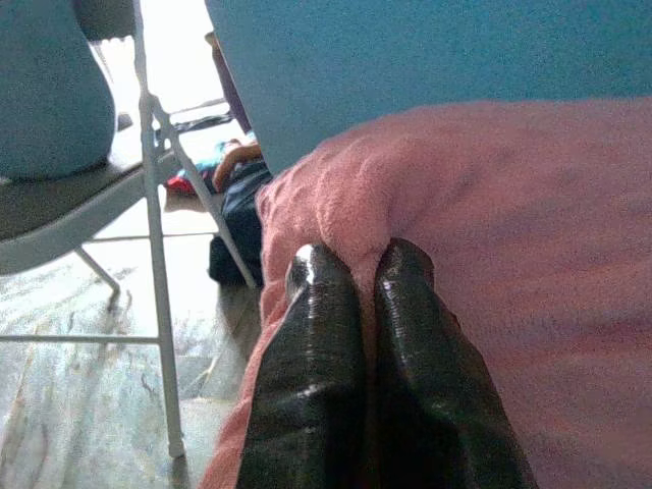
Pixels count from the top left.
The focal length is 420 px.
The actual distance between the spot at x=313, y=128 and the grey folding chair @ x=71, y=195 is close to 40.1 cm.
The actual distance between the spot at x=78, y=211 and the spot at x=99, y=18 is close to 29.6 cm.
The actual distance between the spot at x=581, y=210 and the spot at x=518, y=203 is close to 1.7 cm.
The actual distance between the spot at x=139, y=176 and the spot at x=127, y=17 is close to 21.9 cm.
